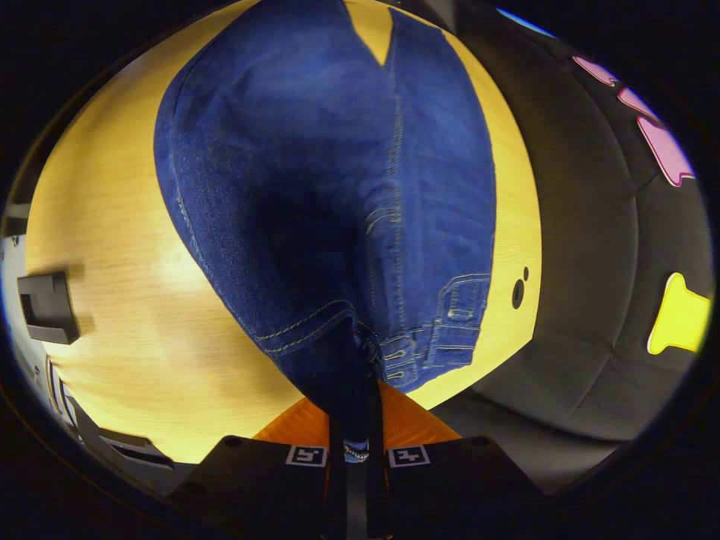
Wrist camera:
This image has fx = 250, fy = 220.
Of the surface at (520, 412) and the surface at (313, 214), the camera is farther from the surface at (520, 412).
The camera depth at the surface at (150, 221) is ten centimetres.
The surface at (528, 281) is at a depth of thirty-seven centimetres.
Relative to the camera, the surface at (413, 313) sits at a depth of nineteen centimetres.
